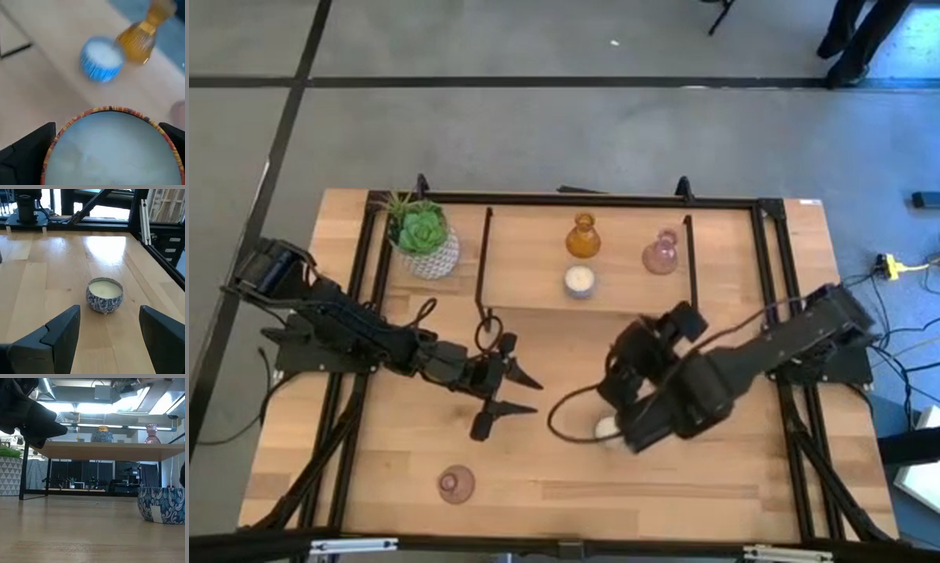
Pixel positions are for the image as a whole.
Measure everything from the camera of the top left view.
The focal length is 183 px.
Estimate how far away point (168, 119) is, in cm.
28.2
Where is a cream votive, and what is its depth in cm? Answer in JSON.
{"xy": [110, 151], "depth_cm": 7.9}
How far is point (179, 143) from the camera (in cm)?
8.5
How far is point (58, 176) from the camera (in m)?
0.076
